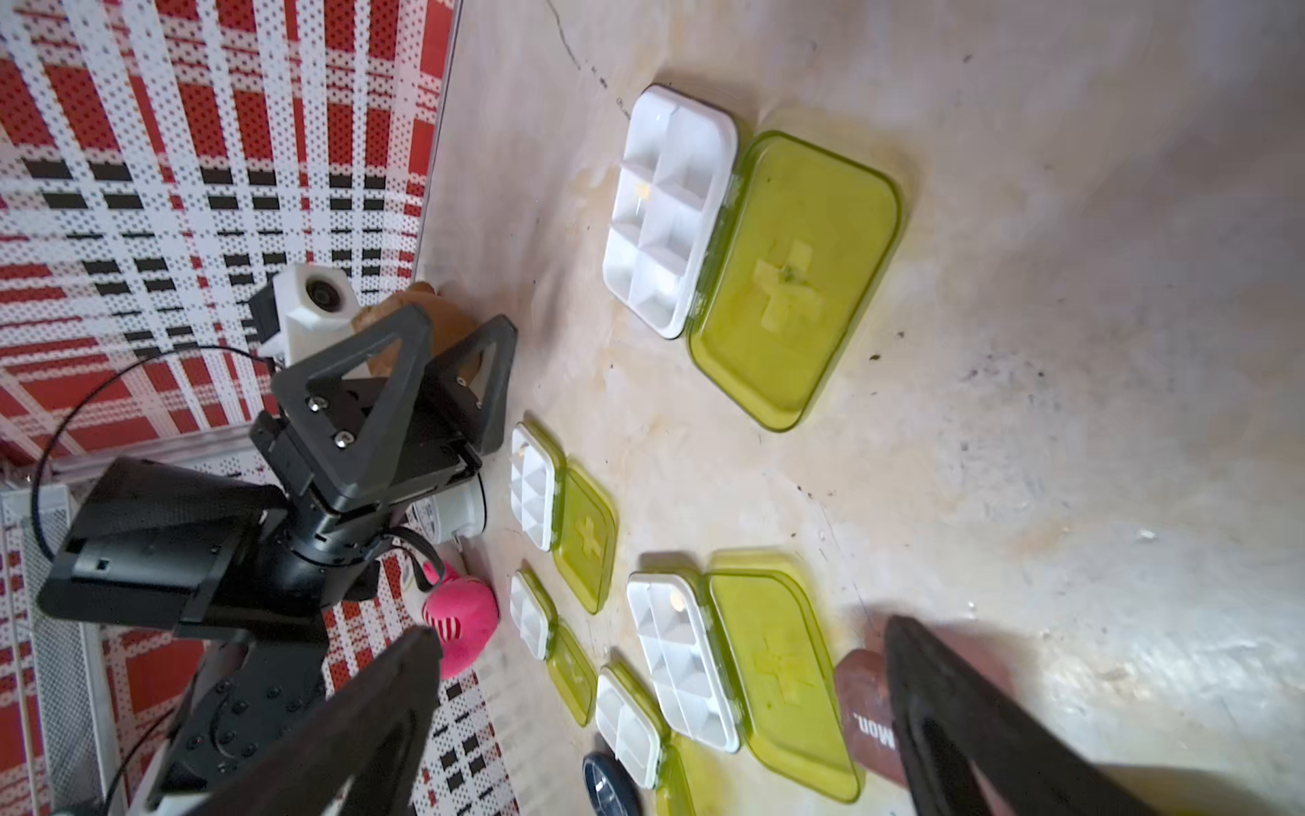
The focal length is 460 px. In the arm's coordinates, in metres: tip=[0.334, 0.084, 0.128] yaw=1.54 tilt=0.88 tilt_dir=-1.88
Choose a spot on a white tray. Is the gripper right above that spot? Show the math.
White tray: at (682, 143)
Going straight down, the gripper lands at: (902, 492)
Offset right in the image ~ -0.097 m
Offset up in the image ~ 0.124 m
Image right, in the arm's axes = (cos(yaw), sin(yaw)) = (cos(1.54), sin(1.54)) = (0.031, 1.000)
Image up, in the arm's axes = (-sin(yaw), cos(yaw)) = (-1.000, 0.031)
Move = offset right * image right + offset up * image up = -0.097 * (0.031, 1.000) + 0.124 * (-1.000, 0.031) = (-0.127, -0.093) m
New position = tip + move = (0.334, 0.084) + (-0.127, -0.093) = (0.207, -0.009) m
Distance to move = sqrt((-0.127)**2 + (-0.093)**2) = 0.157 m
Lined up (within 0.02 m)? 0.157 >= 0.02, so no
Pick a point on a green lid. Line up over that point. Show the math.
Green lid: at (813, 219)
Going straight down, the gripper lands at: (902, 492)
Offset right in the image ~ -0.042 m
Offset up in the image ~ 0.092 m
Image right, in the arm's axes = (cos(yaw), sin(yaw)) = (cos(1.54), sin(1.54)) = (0.031, 1.000)
Image up, in the arm's axes = (-sin(yaw), cos(yaw)) = (-1.000, 0.031)
Move = offset right * image right + offset up * image up = -0.042 * (0.031, 1.000) + 0.092 * (-1.000, 0.031) = (-0.093, -0.039) m
New position = tip + move = (0.334, 0.084) + (-0.093, -0.039) = (0.241, 0.045) m
Distance to move = sqrt((-0.093)**2 + (-0.039)**2) = 0.101 m
Already lined up (within 0.02 m)? 0.101 >= 0.02, so no
